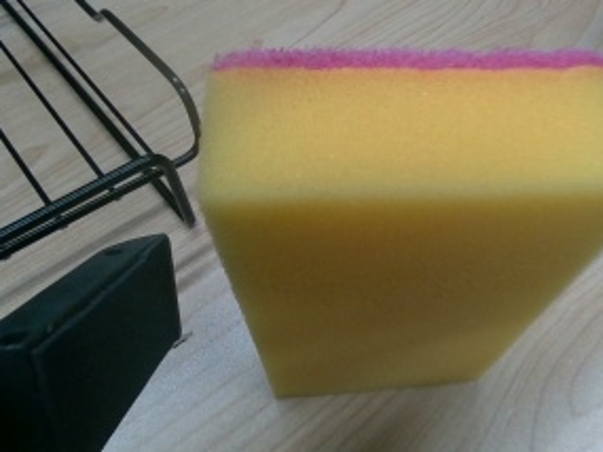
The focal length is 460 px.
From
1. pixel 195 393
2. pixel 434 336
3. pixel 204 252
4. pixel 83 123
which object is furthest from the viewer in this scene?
pixel 83 123

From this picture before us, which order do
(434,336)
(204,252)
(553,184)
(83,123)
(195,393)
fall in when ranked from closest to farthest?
(553,184) → (434,336) → (195,393) → (204,252) → (83,123)

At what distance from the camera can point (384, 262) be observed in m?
0.077

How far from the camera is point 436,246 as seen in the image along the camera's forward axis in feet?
0.241

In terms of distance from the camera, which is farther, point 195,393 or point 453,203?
point 195,393

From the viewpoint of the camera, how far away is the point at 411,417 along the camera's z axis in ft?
0.482

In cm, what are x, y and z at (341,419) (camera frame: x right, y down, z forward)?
(1.3, 6.3, 14.8)

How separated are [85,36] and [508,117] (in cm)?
25.2

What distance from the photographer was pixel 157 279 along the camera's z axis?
0.289ft

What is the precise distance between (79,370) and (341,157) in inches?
1.83

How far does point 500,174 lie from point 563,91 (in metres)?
0.022

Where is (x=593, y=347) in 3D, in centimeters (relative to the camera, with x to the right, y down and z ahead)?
(10.6, 4.4, 15.5)

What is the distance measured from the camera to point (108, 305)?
0.240 ft

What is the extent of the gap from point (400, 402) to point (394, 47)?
0.187 m

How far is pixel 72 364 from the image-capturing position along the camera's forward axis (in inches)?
2.56

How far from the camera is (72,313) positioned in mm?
67

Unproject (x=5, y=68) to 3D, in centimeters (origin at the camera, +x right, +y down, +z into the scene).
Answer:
(-14.5, -7.8, 24.4)

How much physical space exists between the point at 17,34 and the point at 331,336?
0.251m

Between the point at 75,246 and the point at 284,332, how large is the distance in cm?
11.9

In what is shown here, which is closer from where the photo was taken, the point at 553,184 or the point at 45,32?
the point at 553,184

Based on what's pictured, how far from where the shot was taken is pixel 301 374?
13.0 centimetres

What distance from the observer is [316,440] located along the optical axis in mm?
145
